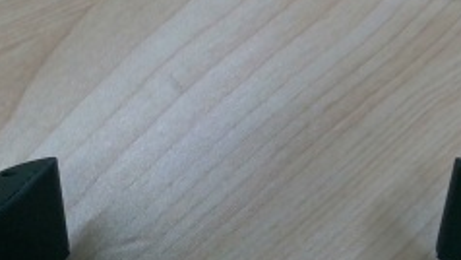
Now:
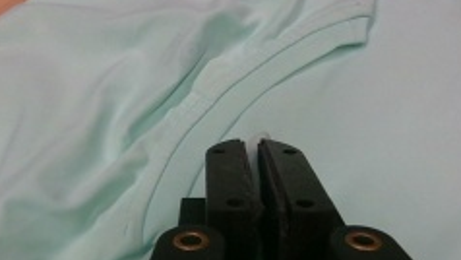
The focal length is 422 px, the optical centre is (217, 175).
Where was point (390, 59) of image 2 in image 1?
out of view
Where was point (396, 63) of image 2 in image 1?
out of view
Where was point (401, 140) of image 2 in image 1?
out of view
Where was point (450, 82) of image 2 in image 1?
out of view
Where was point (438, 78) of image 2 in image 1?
out of view
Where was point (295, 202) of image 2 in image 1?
on the gripper
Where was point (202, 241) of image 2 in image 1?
on the gripper
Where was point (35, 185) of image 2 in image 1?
out of view
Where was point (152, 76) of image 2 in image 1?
out of view
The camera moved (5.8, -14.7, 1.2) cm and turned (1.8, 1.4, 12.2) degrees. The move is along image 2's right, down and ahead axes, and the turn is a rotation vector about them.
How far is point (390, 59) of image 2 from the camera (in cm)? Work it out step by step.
Match in image 1: out of view, so can't triangulate
Depth by eye ≈ 18.5 cm
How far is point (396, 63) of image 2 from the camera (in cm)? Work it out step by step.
Match in image 1: out of view, so can't triangulate
Depth by eye ≈ 18.4 cm
